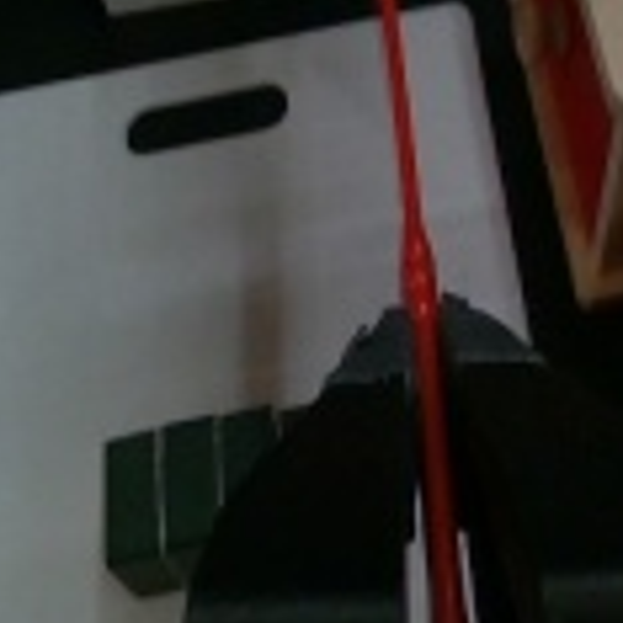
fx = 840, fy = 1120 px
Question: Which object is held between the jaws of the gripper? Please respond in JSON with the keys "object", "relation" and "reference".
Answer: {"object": "thin rod-like item", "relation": "between", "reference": "gripper jaws"}

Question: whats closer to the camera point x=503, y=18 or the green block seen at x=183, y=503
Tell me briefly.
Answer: I'd say the green block seen at x=183, y=503.

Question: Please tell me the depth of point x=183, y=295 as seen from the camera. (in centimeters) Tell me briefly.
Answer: That's 34.8 cm.

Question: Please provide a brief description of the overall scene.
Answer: The dimly lit view shows a dark gripper holding a slender red item above a pale board that has an elongated slot near its upper edge. A row of dark green blocks is visible on the board, partly hidden by the gripper. At the upper right is part of a wooden object with a red interior or panel.

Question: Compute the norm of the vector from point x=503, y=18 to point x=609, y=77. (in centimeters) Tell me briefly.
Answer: Just about 14.2 cm.

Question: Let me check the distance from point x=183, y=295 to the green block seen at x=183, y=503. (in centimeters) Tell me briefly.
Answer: About 8.3 cm apart.

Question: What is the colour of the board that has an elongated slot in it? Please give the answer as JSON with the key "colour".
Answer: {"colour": "white or light grey"}

